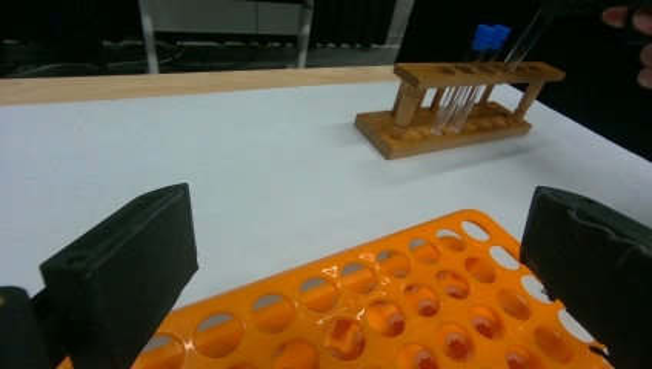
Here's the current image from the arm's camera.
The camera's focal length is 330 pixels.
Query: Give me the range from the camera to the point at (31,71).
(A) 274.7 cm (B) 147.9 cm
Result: (B)
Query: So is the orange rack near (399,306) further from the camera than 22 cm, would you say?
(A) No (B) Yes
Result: (A)
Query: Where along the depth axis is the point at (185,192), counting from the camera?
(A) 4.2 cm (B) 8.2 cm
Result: (B)
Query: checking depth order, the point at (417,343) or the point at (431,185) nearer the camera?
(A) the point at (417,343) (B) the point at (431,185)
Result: (A)
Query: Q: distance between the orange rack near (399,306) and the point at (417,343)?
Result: 1.8 cm.
